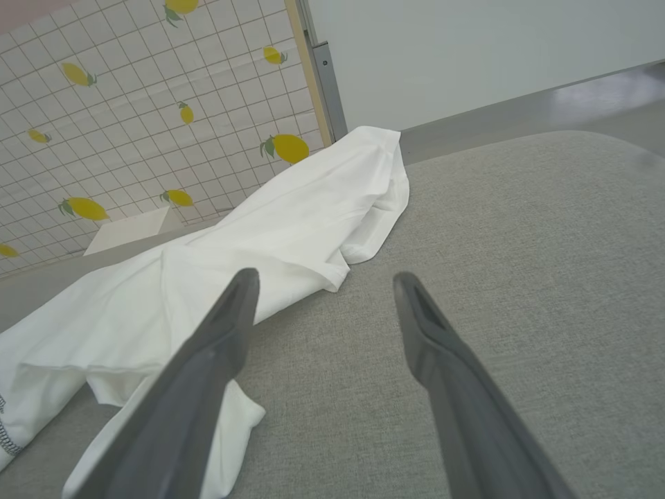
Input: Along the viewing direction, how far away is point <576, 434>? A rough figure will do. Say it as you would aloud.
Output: Seven inches
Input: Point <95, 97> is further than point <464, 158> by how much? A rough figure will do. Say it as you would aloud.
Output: Twelve inches
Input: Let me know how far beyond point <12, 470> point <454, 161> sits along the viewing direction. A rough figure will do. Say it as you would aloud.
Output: Six inches
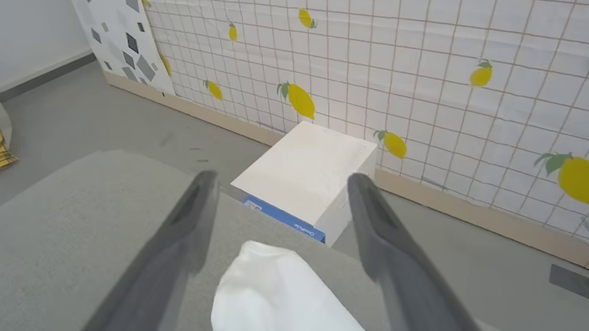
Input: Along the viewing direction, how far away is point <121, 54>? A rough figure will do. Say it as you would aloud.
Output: Forty-eight inches
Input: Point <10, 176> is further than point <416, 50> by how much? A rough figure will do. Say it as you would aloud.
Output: Seventeen inches
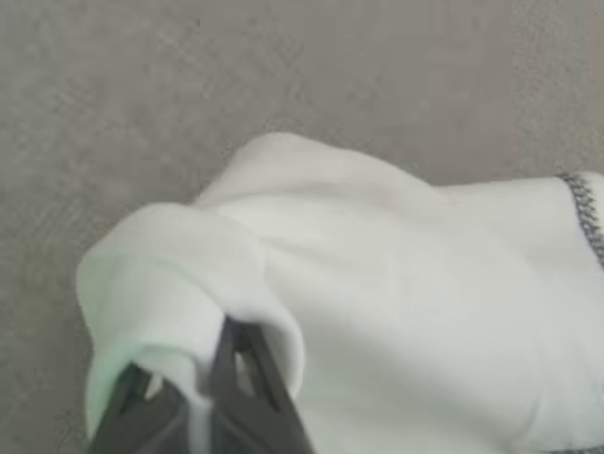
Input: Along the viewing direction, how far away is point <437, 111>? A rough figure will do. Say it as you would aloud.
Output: Ten inches
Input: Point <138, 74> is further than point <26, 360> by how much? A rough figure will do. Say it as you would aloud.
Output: Two inches
